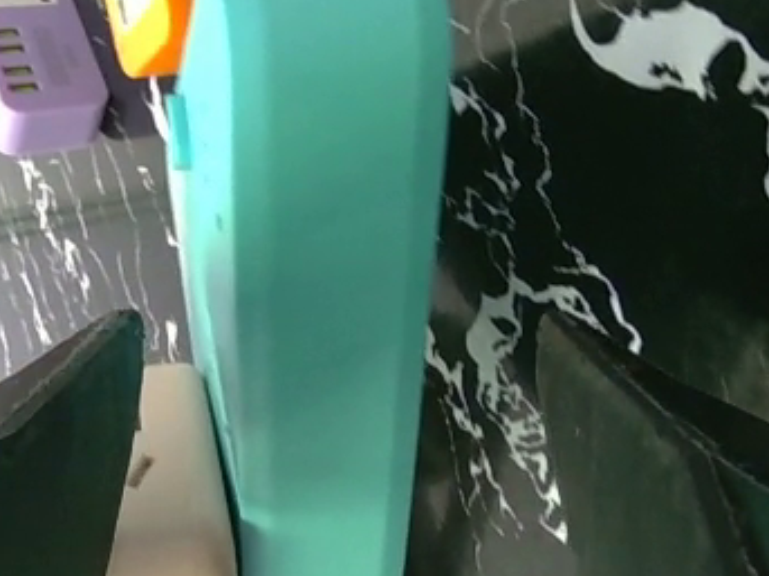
<question>From the viewpoint of someone looking out from the camera, is the plug at pixel (158, 565) on their right or left?</question>
<answer>Left</answer>
<question>Which side of the plug at pixel (158, 565) would I tap, right or left as seen in the image, to move it closer to the teal socket at pixel (306, 341)?</question>
<answer>Left</answer>
<question>Scanning this photo from bottom to top, which do you reach first, the teal socket at pixel (306, 341) or the plug at pixel (158, 565)?</question>
<answer>The plug</answer>
